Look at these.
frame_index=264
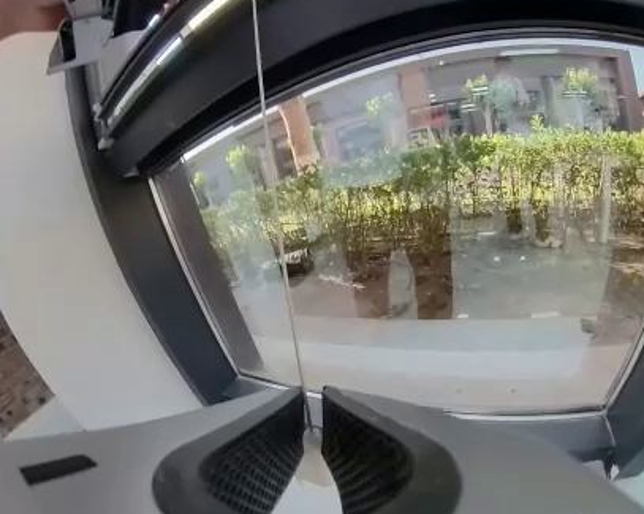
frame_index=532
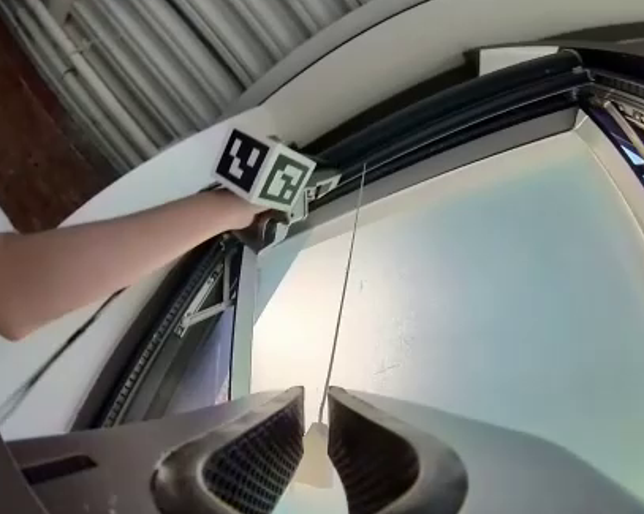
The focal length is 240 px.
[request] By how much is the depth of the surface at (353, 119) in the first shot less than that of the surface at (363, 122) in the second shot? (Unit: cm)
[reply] 80.5cm.
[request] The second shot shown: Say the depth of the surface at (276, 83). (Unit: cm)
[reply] 110.9cm.
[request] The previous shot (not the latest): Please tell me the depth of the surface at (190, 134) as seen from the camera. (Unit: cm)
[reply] 32.7cm.
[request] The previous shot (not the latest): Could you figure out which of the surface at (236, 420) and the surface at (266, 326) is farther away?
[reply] The surface at (266, 326).
